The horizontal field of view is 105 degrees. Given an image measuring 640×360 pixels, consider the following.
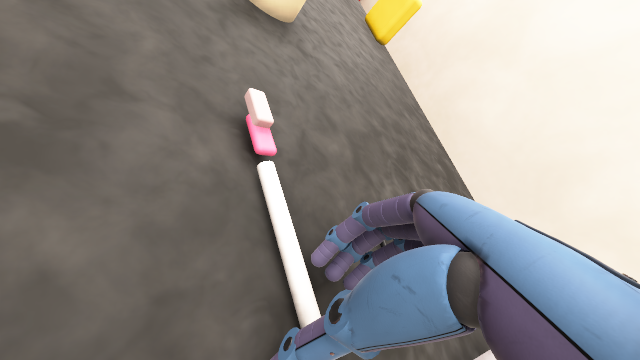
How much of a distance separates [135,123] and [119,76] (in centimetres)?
4.5

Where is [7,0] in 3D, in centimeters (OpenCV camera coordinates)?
(-20.9, -12.0, 16.4)

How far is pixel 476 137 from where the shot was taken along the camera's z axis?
1.327 metres

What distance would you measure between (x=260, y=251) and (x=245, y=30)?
312 mm

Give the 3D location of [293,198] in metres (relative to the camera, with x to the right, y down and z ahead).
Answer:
(-0.026, 0.018, 0.237)

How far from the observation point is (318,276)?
20.9 cm

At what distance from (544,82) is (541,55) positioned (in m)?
0.142

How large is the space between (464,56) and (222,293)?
1777 millimetres

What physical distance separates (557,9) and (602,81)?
1.405 feet

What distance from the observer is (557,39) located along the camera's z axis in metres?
1.135

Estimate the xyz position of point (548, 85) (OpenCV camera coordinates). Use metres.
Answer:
(1.057, -0.437, 1.132)

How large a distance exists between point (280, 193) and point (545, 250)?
171 mm

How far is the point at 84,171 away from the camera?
0.467ft

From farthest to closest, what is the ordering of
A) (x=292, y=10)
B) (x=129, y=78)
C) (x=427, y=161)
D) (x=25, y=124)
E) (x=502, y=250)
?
(x=427, y=161)
(x=292, y=10)
(x=129, y=78)
(x=25, y=124)
(x=502, y=250)

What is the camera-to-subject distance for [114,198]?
145 mm

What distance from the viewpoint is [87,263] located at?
0.406ft

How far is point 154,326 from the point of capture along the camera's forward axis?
0.128 meters

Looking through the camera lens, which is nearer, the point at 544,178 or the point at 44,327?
the point at 44,327

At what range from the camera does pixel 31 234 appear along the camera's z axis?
0.117 m

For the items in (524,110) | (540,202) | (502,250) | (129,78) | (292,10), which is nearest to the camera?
(502,250)

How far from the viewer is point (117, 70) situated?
188mm

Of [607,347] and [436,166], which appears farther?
[436,166]

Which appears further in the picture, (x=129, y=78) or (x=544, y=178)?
(x=544, y=178)
